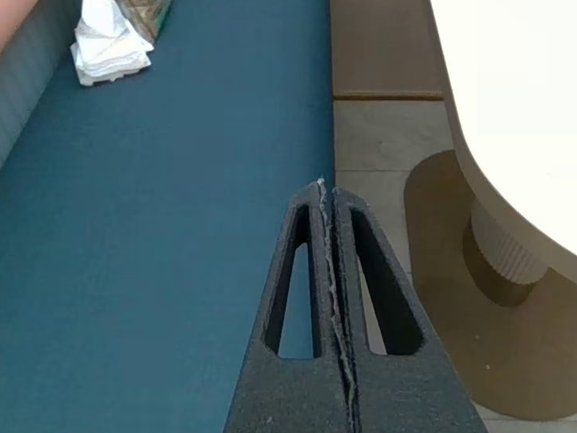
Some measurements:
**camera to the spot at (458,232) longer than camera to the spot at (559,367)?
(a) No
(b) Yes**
(b) Yes

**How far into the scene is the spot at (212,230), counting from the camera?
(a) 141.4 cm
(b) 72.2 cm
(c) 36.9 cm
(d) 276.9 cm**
(b) 72.2 cm

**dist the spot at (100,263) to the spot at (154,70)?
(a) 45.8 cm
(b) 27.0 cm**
(a) 45.8 cm

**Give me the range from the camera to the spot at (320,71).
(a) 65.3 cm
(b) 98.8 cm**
(b) 98.8 cm

